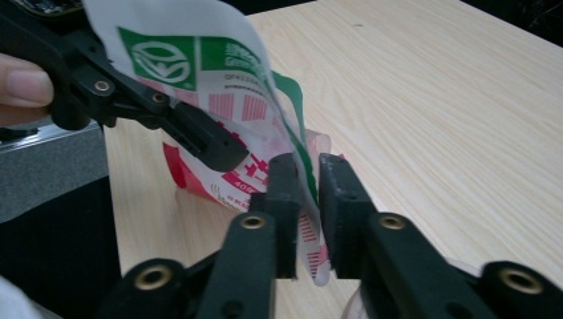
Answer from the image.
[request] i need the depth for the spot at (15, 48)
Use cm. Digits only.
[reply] 12
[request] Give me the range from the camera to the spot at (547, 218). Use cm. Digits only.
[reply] 23
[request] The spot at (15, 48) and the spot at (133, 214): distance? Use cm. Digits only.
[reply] 15
